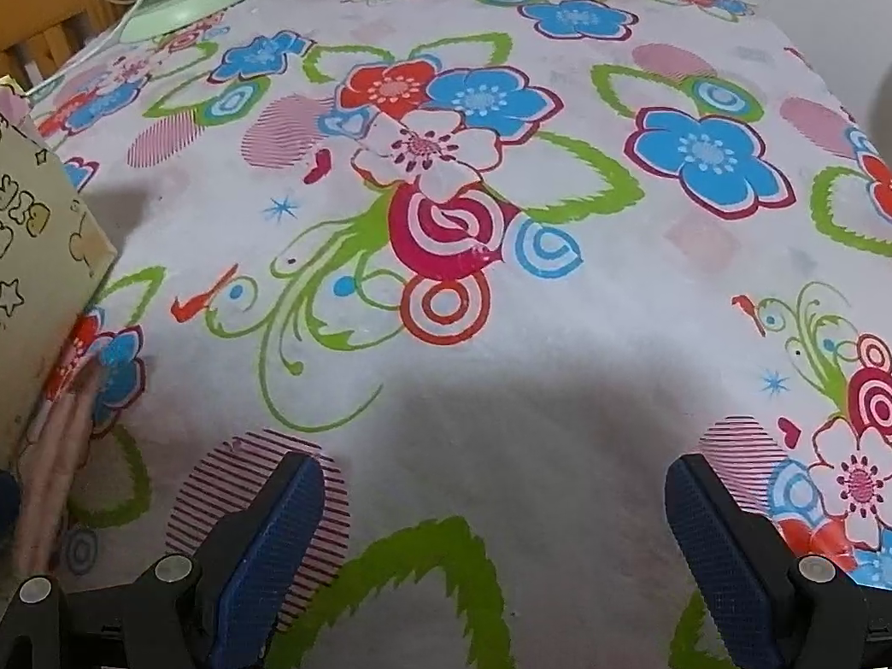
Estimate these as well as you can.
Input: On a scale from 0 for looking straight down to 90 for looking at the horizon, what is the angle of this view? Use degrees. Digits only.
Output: 36
